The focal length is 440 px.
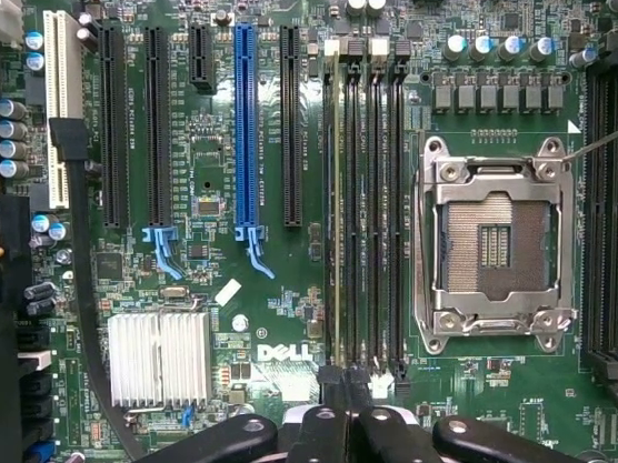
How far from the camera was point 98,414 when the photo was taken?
0.689 ft

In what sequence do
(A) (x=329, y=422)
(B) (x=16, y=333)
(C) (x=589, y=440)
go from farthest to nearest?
(C) (x=589, y=440) > (B) (x=16, y=333) > (A) (x=329, y=422)

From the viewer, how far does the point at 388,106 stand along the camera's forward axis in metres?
0.203

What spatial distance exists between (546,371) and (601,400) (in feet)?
0.105

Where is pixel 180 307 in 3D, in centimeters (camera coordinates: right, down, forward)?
(-6.1, 3.6, 20.7)

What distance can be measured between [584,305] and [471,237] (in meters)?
0.066

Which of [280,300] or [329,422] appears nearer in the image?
[329,422]

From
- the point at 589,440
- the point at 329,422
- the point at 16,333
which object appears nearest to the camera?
the point at 329,422

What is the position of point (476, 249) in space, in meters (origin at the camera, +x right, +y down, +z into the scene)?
(0.079, 0.008, 0.205)

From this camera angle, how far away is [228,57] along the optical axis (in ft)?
0.673

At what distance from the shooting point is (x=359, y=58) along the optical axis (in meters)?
0.188

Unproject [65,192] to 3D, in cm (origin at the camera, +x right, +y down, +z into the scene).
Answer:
(-10.7, -1.7, 19.2)

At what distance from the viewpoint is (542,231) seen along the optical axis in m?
0.205

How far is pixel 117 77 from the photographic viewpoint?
201 millimetres

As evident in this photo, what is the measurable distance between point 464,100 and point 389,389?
0.139m

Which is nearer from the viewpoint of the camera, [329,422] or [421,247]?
[329,422]

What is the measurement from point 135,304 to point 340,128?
12.8cm

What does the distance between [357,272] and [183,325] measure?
8.4cm

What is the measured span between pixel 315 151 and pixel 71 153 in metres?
0.105

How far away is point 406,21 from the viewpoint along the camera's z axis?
204 mm

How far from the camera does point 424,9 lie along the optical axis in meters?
0.204

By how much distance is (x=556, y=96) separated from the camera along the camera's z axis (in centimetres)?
19.9
